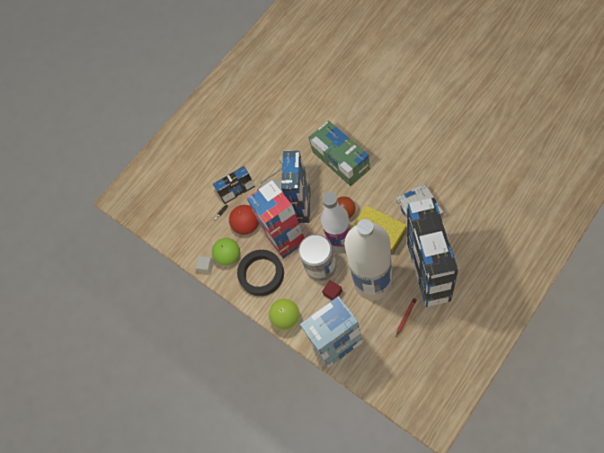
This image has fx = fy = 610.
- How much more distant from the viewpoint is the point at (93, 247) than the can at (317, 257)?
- About 1.30 metres.
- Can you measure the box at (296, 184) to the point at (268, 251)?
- Just about 0.20 metres.
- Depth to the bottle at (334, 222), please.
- It's roughly 1.30 metres from the lens.
